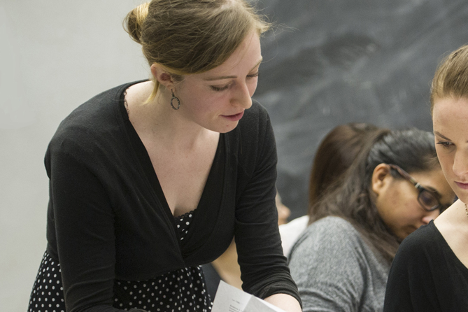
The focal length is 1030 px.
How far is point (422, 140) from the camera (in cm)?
212.8
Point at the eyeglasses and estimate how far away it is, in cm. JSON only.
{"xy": [423, 192], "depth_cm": 208.8}
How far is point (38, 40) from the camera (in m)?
2.661
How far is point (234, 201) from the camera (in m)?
1.613
